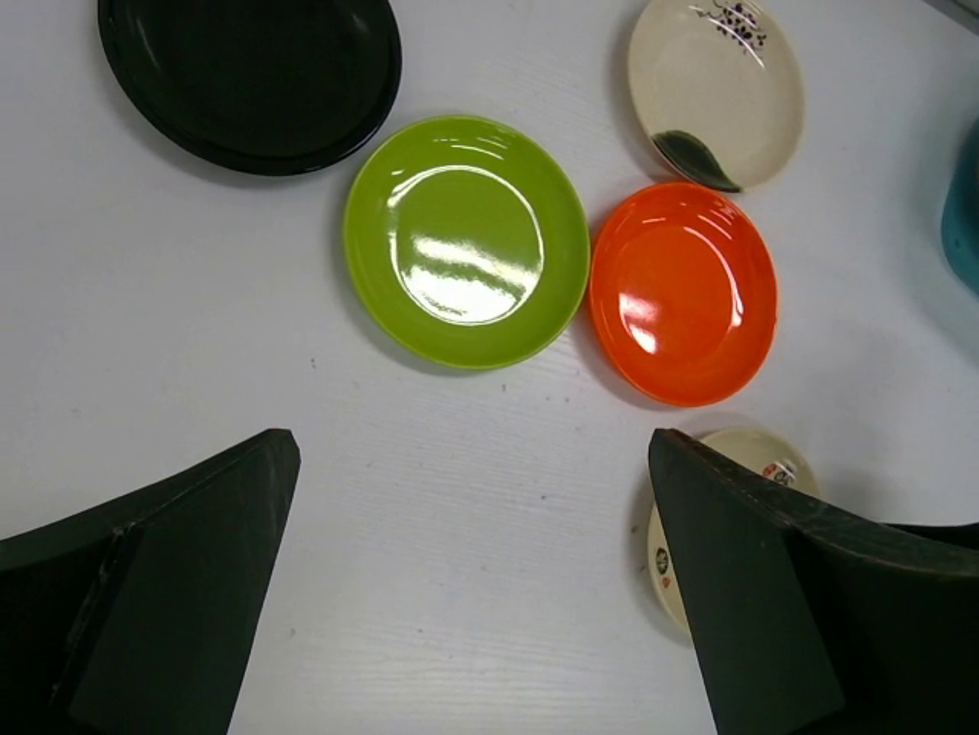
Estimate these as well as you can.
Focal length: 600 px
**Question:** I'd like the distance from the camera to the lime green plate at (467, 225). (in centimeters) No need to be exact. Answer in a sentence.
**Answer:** Its depth is about 36 centimetres.

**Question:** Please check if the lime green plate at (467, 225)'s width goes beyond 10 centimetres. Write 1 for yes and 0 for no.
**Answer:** 1

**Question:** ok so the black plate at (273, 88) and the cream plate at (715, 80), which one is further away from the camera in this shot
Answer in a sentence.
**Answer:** The more distant is the cream plate.

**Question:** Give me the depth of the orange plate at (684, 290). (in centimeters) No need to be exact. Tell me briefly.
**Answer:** About 41 centimetres.

